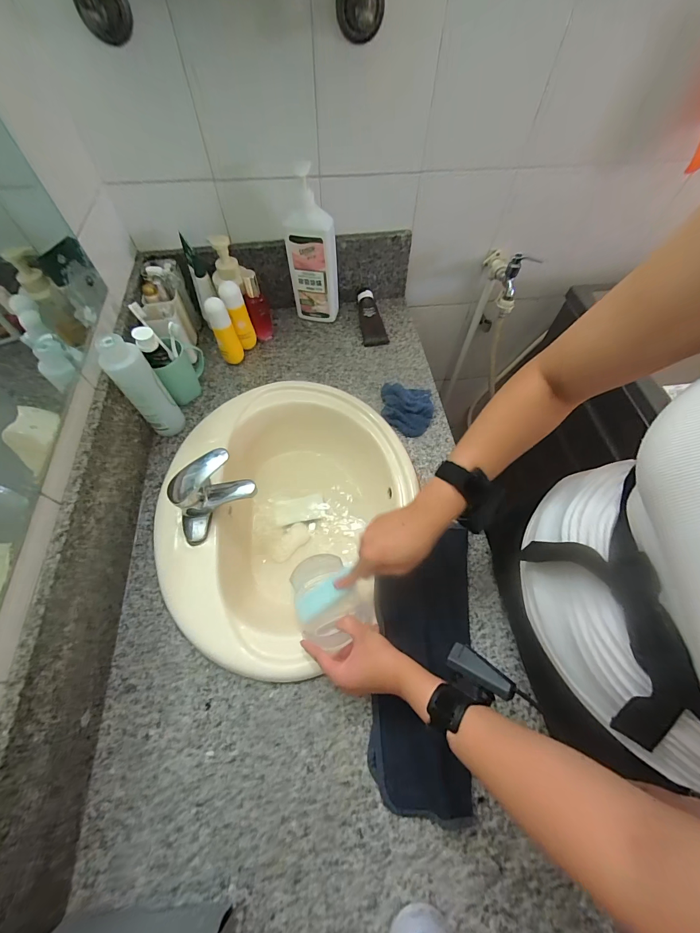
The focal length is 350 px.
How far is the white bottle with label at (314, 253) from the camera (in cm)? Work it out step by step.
Edge pixels: (303, 164), (318, 322)
Physical size ≈ 34.6 cm
Size in pixels = √((318 − 303)² + (322 − 164)²) = 159 px
Depth = focal length × physical size / size in pixels = 350 × 34.6 / 159 = 76.2 cm
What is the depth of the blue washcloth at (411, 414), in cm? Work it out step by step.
Edge pixels: (407, 387), (407, 438)
Physical size ≈ 10.3 cm
Size in pixels = 438 − 387 = 51 px
Depth = focal length × physical size / size in pixels = 350 × 10.3 / 51 = 70.7 cm
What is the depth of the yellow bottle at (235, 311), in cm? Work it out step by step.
Edge pixels: (223, 281), (254, 347)
Physical size ≈ 15.7 cm
Size in pixels = √((254 − 223)² + (347 − 281)²) = 73 px
Depth = focal length × physical size / size in pixels = 350 × 15.7 / 73 = 75.3 cm
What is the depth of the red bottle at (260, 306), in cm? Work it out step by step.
Edge pixels: (245, 271), (268, 340)
Physical size ≈ 15.9 cm
Size in pixels = √((268 − 245)² + (340 − 271)²) = 73 px
Depth = focal length × physical size / size in pixels = 350 × 15.9 / 73 = 76.2 cm
